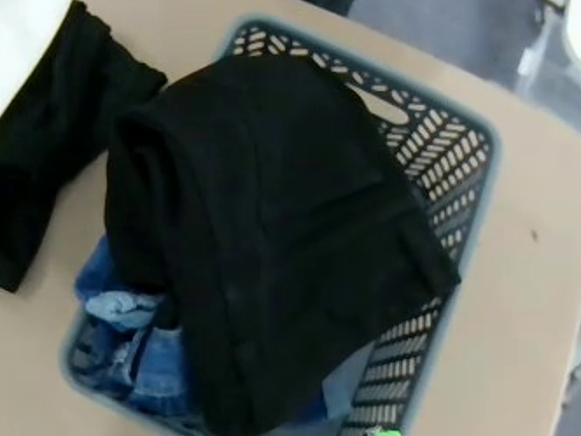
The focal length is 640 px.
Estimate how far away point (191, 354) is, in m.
0.354
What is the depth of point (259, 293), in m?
0.353
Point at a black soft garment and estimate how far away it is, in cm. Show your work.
Pixel: (263, 207)
Opposite edges: (178, 82), (342, 359)
Size in the image = √((342 − 178)² + (359 − 82)²) = 322 px
True size ≈ 19.8 cm
Distance = focal length × true size ÷ size in the image = 640 × 19.8 ÷ 322 = 39.4 cm
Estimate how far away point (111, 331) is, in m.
0.421
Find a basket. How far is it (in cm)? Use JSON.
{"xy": [445, 149], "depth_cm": 48.9}
